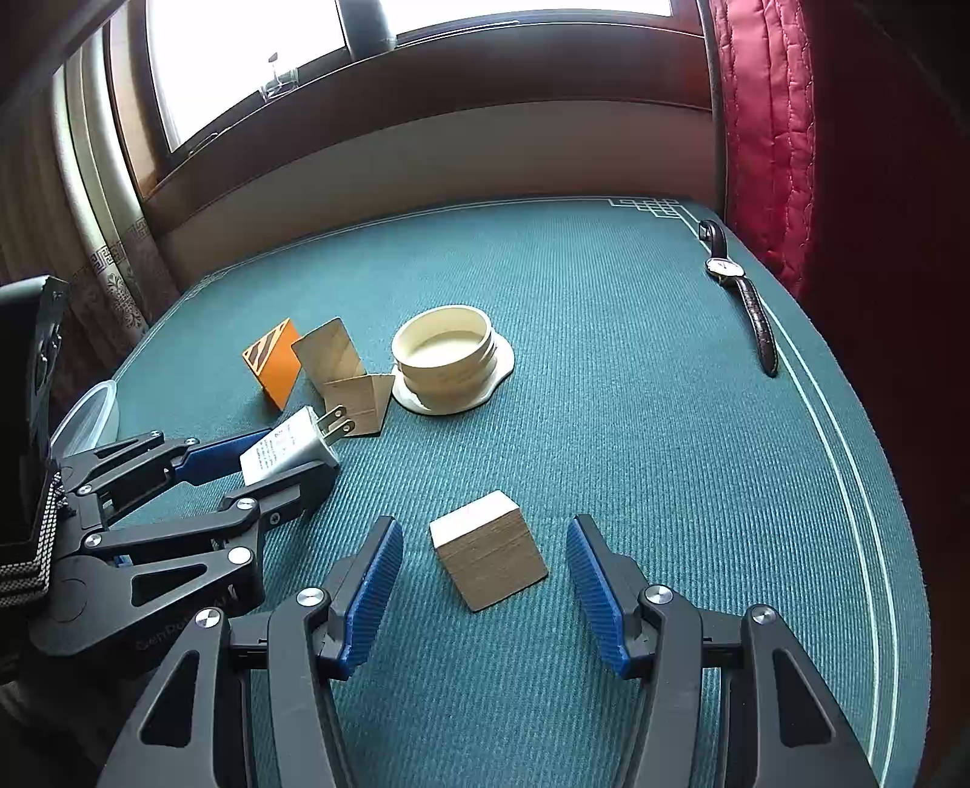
Suppose the image is cut in two down the middle and only the right piece is saved. Is the wristwatch in the saved piece?

yes

To slide the wooden cube at column 488, row 549 until it touches the wristwatch, which way, left or right, must the wooden cube at column 488, row 549 be pushed as seen in the image?

right

A robot ignoring depth compares the image sizes of the wristwatch and the wooden cube at column 488, row 549. Would it underestimate or overestimate the true size of the wooden cube at column 488, row 549 relative to the wristwatch?

overestimate

Viewing this photo on a small screen that starts at the top and scrolls down, which of the wooden cube at column 488, row 549 or the wristwatch comes into view first?

the wristwatch

